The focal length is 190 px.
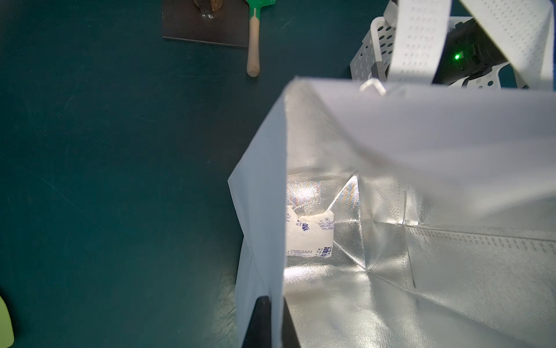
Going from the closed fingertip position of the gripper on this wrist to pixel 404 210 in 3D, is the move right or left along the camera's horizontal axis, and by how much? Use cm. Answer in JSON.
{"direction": "right", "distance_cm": 18.3}

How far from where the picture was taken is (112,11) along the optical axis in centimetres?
30.0

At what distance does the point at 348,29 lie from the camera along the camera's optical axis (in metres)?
0.37

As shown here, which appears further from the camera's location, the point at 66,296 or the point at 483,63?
the point at 66,296

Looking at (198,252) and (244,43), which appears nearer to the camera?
(198,252)

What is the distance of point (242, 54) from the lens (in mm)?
328

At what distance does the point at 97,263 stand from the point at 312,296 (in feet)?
1.00

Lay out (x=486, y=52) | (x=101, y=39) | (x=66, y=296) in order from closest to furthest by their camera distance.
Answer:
(x=486, y=52), (x=66, y=296), (x=101, y=39)

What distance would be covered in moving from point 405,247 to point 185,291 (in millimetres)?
326

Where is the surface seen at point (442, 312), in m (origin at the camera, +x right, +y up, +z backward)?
(0.199, -0.141, -0.231)

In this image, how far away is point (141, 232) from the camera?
284 mm

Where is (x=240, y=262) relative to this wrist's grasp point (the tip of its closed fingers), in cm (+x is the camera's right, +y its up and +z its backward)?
(-5.3, -6.0, -20.4)

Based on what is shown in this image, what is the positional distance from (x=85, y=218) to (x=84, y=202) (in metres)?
0.02

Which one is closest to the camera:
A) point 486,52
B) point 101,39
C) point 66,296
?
point 486,52

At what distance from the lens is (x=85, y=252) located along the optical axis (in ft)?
0.89

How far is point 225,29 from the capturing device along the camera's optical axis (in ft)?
1.07

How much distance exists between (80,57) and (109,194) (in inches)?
7.73

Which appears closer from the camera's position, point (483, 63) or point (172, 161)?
point (483, 63)

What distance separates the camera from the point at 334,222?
30.3cm

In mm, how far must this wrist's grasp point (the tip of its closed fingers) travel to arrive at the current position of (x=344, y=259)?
239

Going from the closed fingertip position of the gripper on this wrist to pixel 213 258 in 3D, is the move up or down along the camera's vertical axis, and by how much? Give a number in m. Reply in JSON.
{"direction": "down", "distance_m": 0.054}

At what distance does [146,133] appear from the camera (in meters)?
0.29

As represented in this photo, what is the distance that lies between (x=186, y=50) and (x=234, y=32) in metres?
0.08

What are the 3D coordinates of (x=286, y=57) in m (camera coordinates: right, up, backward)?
(0.020, 0.210, -0.343)

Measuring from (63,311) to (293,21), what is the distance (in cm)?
54.5

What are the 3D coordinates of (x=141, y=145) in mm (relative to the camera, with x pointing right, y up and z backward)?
(-200, 57, -293)

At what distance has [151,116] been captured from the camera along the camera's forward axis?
29.8 cm
